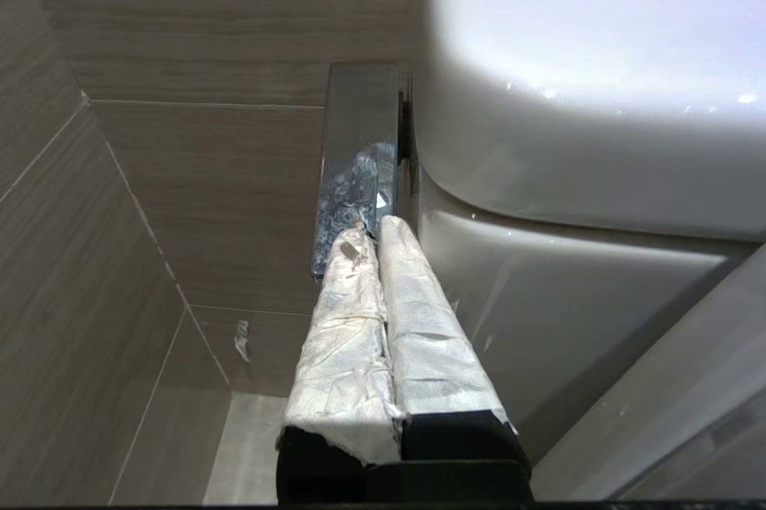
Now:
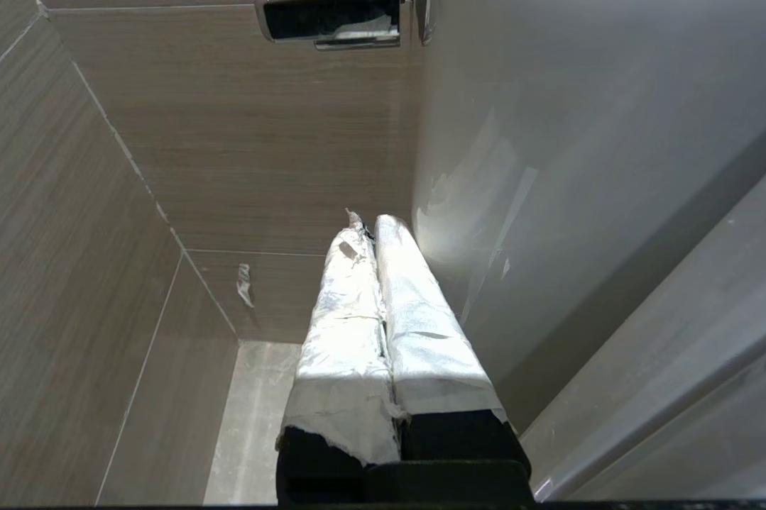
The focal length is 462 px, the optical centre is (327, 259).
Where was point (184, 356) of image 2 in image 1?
[179, 407]
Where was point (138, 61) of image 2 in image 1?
[164, 145]
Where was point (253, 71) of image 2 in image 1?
[266, 160]
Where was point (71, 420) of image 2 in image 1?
[74, 470]
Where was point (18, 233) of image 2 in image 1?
[46, 294]
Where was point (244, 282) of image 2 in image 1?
[242, 337]
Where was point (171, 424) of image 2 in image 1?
[163, 475]
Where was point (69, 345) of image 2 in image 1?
[79, 397]
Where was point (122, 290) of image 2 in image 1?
[129, 344]
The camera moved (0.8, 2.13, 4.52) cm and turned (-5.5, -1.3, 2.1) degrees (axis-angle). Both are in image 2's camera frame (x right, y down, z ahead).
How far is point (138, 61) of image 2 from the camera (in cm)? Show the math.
Same point in image 1: (164, 145)
Lens distortion: small
Without the rotation = (164, 145) rotated by (5.5, 1.3, -2.1) degrees = (166, 104)
Parallax in y = 104 − 61 = 43 px
Pixels from centre = 104 − 259 = -155 px
Depth = (focal length × move down − pixels from centre × move ahead) ÷ parallax = (462 × 2.13 − (-155) × 4.52) ÷ 43 = (984.06 − (-700.6)) ÷ 43 = 1684.66 ÷ 43 = 39.2 cm
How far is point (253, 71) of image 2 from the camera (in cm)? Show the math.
Same point in image 1: (266, 160)
Lens distortion: small
Without the rotation = (266, 160) rotated by (5.5, 1.3, -2.1) degrees = (271, 115)
Parallax in y = 115 − 71 = 44 px
Pixels from centre = 115 − 259 = -144 px
Depth = (focal length × move down − pixels from centre × move ahead) ÷ parallax = (462 × 2.13 − (-144) × 4.52) ÷ 44 = (984.06 − (-650.88)) ÷ 44 = 1634.94 ÷ 44 = 37.2 cm
